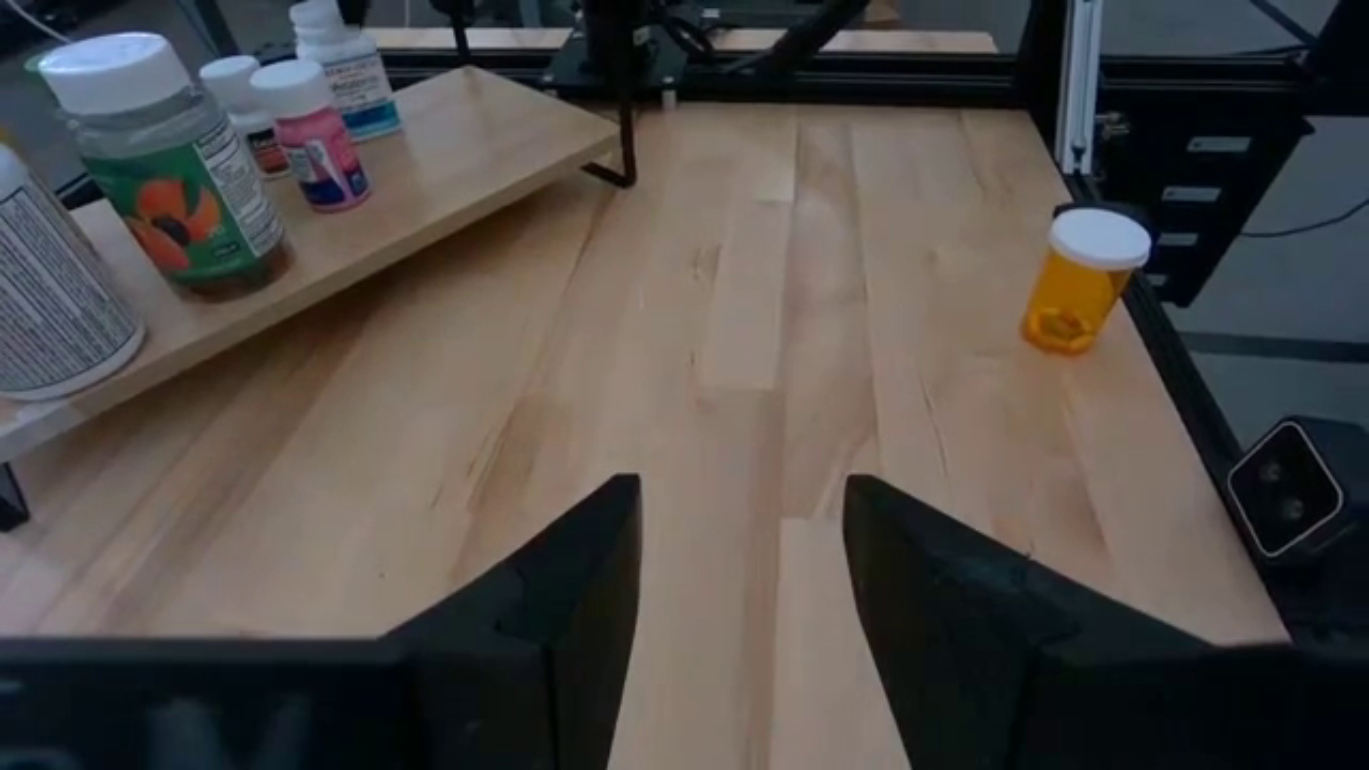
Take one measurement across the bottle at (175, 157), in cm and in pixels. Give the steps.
Actual size ≈ 6.1 cm
Endpoints: (110, 201), (228, 122)
Apparent size = √((228 - 110)² + (201 - 122)²) = 142 px
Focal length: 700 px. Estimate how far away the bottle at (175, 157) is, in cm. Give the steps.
Distance = focal length · actual size / apparent size = 700 · 6.1 / 142 = 30.1 cm
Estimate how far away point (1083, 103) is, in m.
0.51
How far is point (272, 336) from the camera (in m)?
0.41
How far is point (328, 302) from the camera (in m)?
0.43
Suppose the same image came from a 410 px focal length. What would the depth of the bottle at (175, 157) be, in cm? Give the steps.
Distance = focal length · actual size / apparent size = 410 · 6.1 / 142 = 17.6 cm
